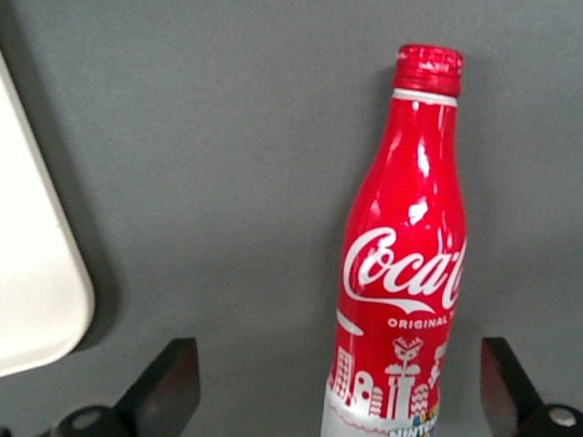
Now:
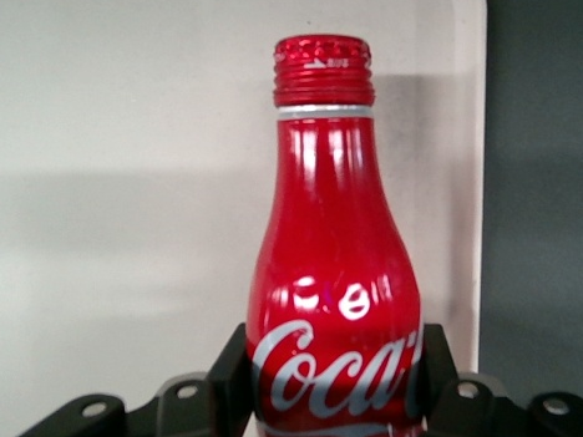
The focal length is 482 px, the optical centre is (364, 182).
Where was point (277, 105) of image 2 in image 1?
moved
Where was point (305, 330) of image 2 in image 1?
moved
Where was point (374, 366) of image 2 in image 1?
moved
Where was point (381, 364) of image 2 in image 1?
moved
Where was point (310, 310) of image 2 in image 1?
moved
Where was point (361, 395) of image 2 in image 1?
moved
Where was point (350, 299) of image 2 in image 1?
moved
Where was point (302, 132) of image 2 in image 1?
moved
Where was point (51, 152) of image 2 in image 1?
out of view
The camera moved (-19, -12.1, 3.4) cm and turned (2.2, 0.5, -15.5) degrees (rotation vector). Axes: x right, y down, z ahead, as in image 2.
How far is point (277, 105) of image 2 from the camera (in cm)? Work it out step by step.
In image 1: it moved, so can't triangulate
Depth ≈ 12.9 cm
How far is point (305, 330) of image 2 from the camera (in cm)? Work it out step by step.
In image 1: it moved, so can't triangulate
Depth ≈ 11.7 cm
